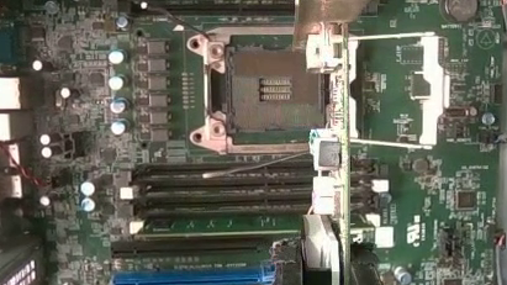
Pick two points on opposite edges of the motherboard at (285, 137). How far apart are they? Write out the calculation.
Physical size ≈ 28.5 cm
Edges: (31, 145), (496, 131)
Size in pixels = √((496 − 31)² + (145 − 131)²) = 465 px
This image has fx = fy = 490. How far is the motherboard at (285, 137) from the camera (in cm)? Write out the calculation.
Distance = focal length × physical size / size in pixels = 490 × 28.5 / 465 = 30.0 cm
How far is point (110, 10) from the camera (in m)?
0.284
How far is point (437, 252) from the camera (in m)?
0.315
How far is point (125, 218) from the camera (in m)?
0.295
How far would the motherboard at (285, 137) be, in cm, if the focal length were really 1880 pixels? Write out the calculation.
Distance = focal length × physical size / size in pixels = 1880 × 28.5 / 465 = 115.2 cm
